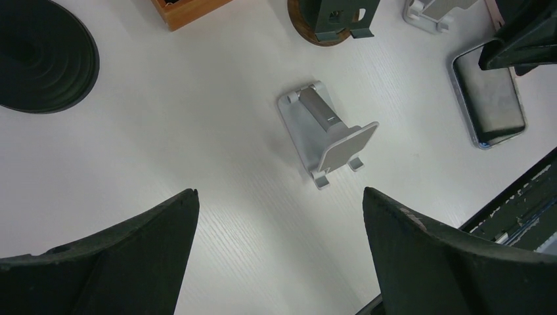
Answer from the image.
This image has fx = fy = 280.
fingertip-to-black disc distance = 28.1 cm
